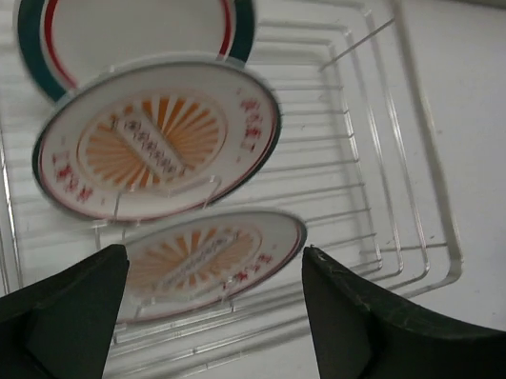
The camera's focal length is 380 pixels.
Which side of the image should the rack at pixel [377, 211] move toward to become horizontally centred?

Left.

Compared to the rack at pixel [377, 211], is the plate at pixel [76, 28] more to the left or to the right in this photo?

Left.

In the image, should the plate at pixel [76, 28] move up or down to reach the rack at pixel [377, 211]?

Down.

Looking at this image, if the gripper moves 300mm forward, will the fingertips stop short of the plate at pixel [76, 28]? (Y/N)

N.

